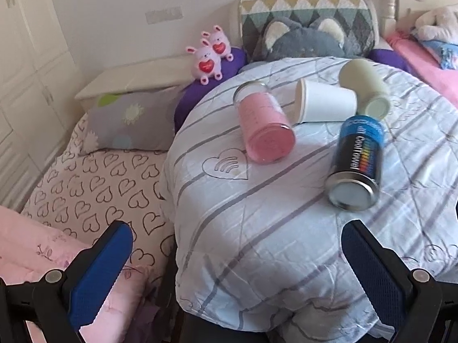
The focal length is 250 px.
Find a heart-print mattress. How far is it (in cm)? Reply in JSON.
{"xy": [93, 183], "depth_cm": 100.9}
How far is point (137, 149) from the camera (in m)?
1.135
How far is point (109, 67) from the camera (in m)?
1.688
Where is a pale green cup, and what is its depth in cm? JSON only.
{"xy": [366, 82], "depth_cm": 36.4}
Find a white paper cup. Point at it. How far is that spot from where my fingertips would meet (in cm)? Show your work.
Where the fingertips would meet: pixel (235, 216), depth ~ 13.1 cm
White paper cup: pixel (325, 101), depth ~ 36.0 cm
Ahead = object depth - fingertip depth = 36.0 - 13.1 = 22.9 cm
Right of the fingertips ~ 13.5 cm
Down from the fingertips ~ -10.8 cm
Straight-line distance = sqrt(ahead**2 + right**2 + down**2) = sqrt(22.9**2 + 13.5**2 + (-10.8)**2) = 28.7 cm
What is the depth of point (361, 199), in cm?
24.1
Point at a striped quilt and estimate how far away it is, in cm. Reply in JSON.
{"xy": [282, 229], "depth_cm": 26.3}
